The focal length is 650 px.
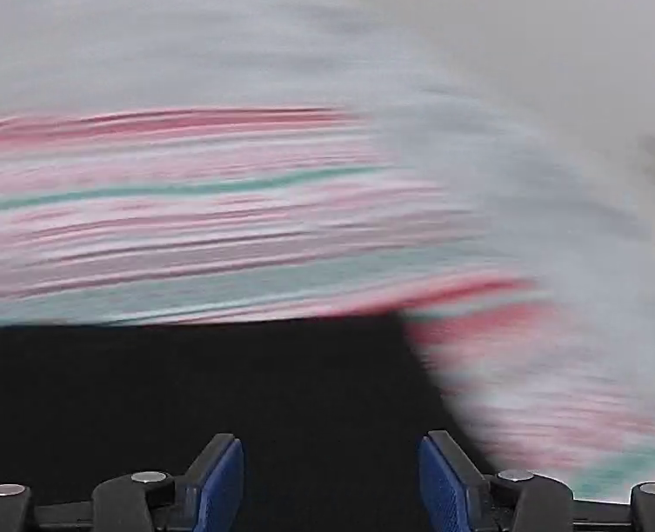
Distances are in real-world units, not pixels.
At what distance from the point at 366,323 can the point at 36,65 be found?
52.9 cm

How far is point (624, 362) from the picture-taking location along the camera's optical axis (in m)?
0.349

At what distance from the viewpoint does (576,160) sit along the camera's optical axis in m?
0.552

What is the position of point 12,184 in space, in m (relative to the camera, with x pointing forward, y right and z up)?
(0.434, -0.232, 0.062)

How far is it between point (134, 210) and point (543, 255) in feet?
0.921

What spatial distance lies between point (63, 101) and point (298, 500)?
1.545 ft

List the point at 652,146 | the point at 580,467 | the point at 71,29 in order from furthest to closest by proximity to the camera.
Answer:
the point at 652,146 > the point at 71,29 > the point at 580,467

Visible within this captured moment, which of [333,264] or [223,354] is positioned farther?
[333,264]

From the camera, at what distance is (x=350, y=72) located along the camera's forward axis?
69.6cm

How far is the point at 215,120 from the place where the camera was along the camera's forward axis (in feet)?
1.819

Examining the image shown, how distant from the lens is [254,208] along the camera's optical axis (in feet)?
1.437

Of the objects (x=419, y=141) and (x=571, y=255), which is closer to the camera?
(x=571, y=255)

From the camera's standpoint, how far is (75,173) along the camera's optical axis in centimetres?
45.5

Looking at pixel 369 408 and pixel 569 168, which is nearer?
pixel 369 408

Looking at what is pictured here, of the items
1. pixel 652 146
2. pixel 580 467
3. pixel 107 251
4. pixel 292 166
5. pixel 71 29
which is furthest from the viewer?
pixel 652 146

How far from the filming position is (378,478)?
0.876 feet

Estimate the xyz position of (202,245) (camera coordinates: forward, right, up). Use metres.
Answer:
(0.396, -0.078, 0.013)

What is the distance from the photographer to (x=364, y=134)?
561mm

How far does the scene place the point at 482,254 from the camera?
423mm

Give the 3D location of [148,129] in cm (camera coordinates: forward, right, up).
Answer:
(52.9, -15.3, 11.8)

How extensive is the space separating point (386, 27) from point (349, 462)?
72.6 centimetres

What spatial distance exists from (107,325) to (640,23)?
124.2 cm

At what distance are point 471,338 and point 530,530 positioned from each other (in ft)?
0.930
